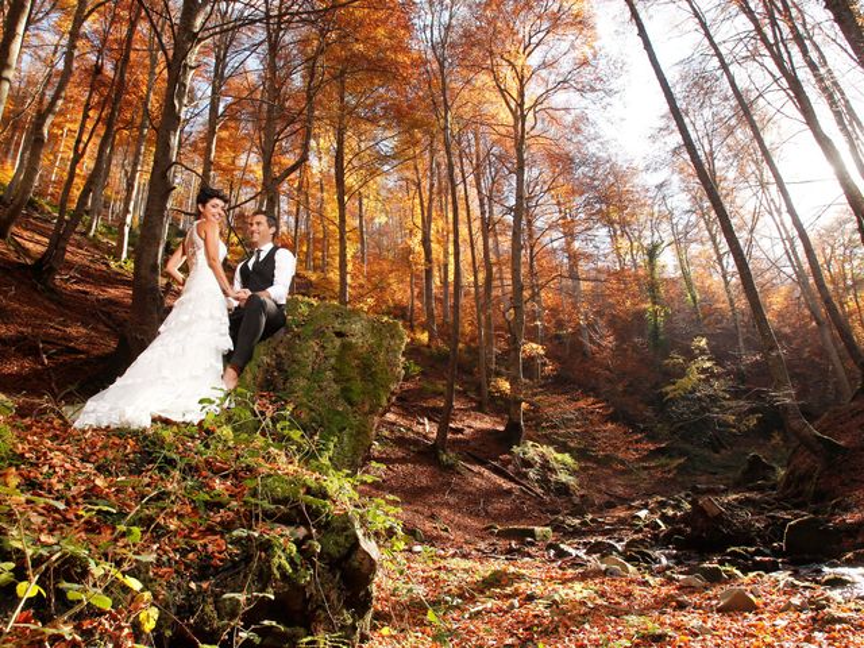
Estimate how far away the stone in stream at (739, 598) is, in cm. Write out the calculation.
Edges: (716, 605), (758, 605)
True size ≈ 37.2 cm
Size in pixels = 758 - 716 = 42 px
Focal length ≈ 480 px
Depth = focal length × true size / size in pixels = 480 × 37.2 / 42 = 425.1 cm
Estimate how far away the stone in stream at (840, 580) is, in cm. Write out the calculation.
Edges: (821, 578), (858, 582)
True size ≈ 39.1 cm
Size in pixels = √((858 - 821)² + (582 - 578)²) = 37 px
Depth = focal length × true size / size in pixels = 480 × 39.1 / 37 = 507.2 cm
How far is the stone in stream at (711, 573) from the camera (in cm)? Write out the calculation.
Edges: (693, 573), (728, 573)
True size ≈ 39.7 cm
Size in pixels = 728 - 693 = 35 px
Depth = focal length × true size / size in pixels = 480 × 39.7 / 35 = 544.5 cm
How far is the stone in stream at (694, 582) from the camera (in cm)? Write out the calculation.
Edges: (678, 583), (707, 583)
True size ≈ 31.4 cm
Size in pixels = 707 - 678 = 29 px
Depth = focal length × true size / size in pixels = 480 × 31.4 / 29 = 519.7 cm
